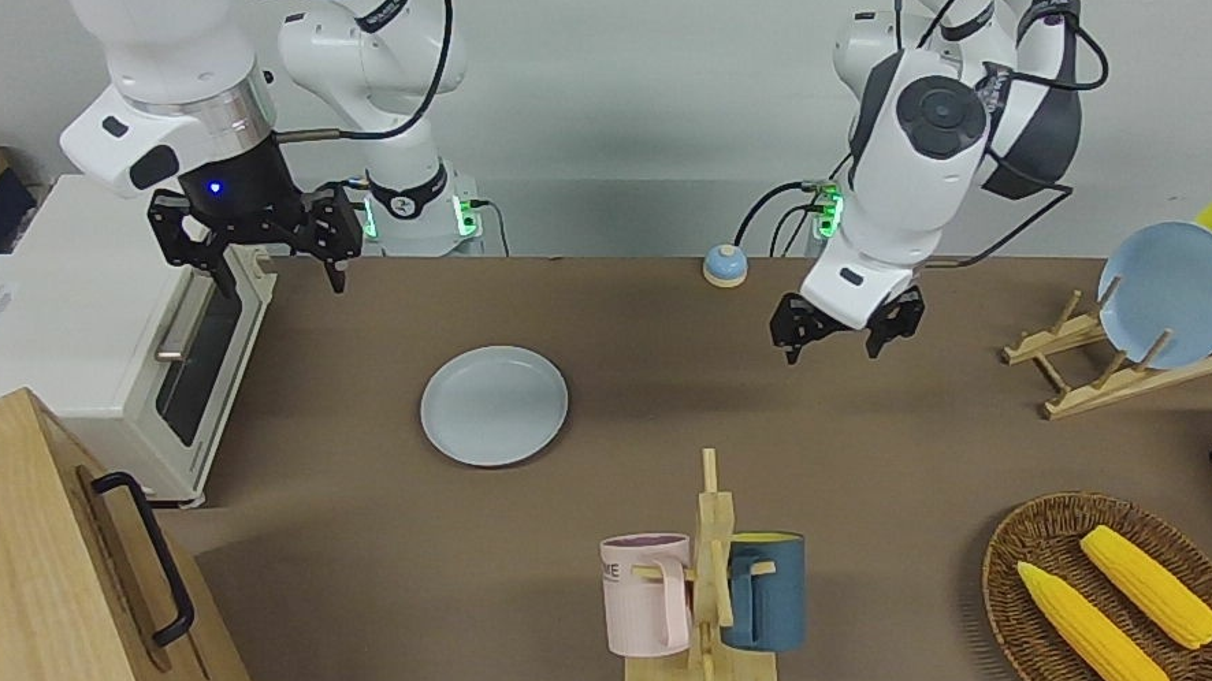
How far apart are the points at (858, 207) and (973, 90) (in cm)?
12.2
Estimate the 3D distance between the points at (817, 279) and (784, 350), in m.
0.178
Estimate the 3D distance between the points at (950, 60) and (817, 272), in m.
0.201
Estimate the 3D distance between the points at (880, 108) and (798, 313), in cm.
21.1
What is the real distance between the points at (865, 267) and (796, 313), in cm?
11.1
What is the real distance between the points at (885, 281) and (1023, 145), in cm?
15.2
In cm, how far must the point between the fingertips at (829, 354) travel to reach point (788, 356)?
5.4
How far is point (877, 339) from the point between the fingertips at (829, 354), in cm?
5.5
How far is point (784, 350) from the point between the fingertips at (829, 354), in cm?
6.0
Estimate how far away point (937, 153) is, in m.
0.619
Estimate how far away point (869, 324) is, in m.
0.847
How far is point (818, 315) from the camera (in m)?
0.834
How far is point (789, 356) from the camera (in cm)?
90.4
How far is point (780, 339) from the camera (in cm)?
86.1
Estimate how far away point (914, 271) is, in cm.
73.7
